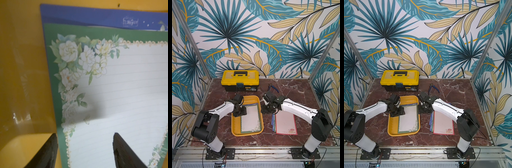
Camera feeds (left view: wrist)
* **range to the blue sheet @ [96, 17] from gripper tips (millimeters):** 103
